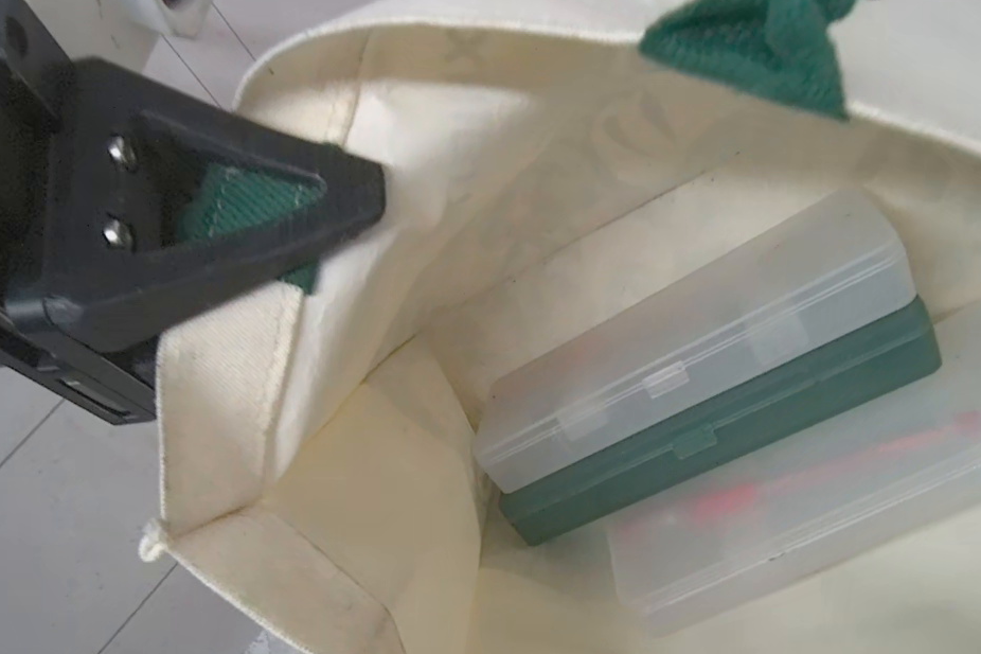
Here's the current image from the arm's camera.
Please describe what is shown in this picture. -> The picture shows the inside of an open cream-coloured fabric bag containing several long plastic cases, with a black gripper part at its rim and a grey tiled floor outside.
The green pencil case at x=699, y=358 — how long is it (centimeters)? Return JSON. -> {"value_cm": 19.1}
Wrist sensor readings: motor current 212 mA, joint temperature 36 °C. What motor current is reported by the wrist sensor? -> The reported motor current is 212 mA.
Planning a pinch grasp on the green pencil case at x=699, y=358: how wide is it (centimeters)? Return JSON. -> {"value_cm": 7.7}
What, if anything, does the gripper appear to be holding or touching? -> The gripper appears to be touching the rim of the fabric bag.
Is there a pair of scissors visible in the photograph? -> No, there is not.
